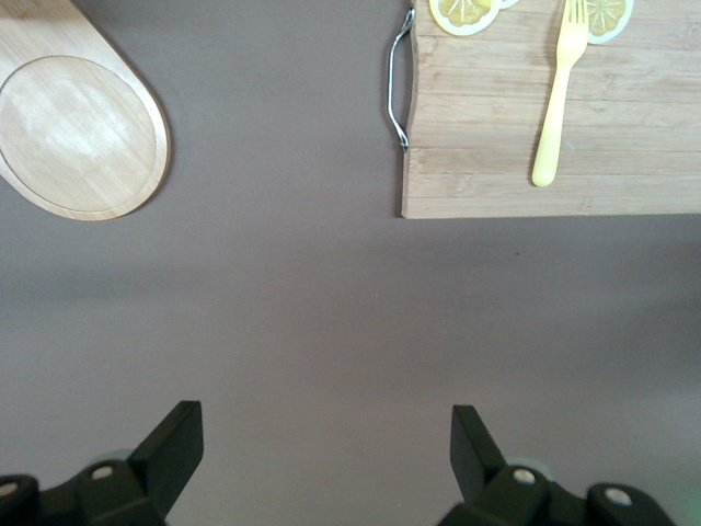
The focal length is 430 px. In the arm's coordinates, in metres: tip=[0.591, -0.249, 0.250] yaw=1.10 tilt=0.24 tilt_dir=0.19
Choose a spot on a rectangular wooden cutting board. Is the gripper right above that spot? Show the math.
Rectangular wooden cutting board: at (631, 130)
Spot straight below the gripper: (302, 260)
Error right in the picture ~ 0.318 m
Error up in the picture ~ 0.115 m
Picture right, in the arm's axes = (cos(yaw), sin(yaw)) = (cos(1.10), sin(1.10)) = (0.454, 0.891)
Picture up, in the arm's axes = (-sin(yaw), cos(yaw)) = (-0.891, 0.454)
Move = error right * picture right + error up * picture up = 0.318 * (0.454, 0.891) + 0.115 * (-0.891, 0.454) = (0.042, 0.336) m
Target = tip + move = (0.591, -0.249) + (0.042, 0.336) = (0.633, 0.087) m
Distance to move = sqrt(0.042**2 + 0.336**2) = 0.339 m
Lined up (within 0.02 m)? 0.339 >= 0.02, so no
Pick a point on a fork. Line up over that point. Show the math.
Fork: at (575, 19)
Spot straight below the gripper: (302, 260)
Error right in the picture ~ 0.237 m
Error up in the picture ~ 0.205 m
Picture right, in the arm's axes = (cos(yaw), sin(yaw)) = (cos(1.10), sin(1.10)) = (0.454, 0.891)
Picture up, in the arm's axes = (-sin(yaw), cos(yaw)) = (-0.891, 0.454)
Move = error right * picture right + error up * picture up = 0.237 * (0.454, 0.891) + 0.205 * (-0.891, 0.454) = (-0.075, 0.304) m
Target = tip + move = (0.591, -0.249) + (-0.075, 0.304) = (0.516, 0.055) m
Distance to move = sqrt((-0.075)**2 + 0.304**2) = 0.313 m
Lined up to begin with (within 0.02 m)? 0.313 >= 0.02, so no
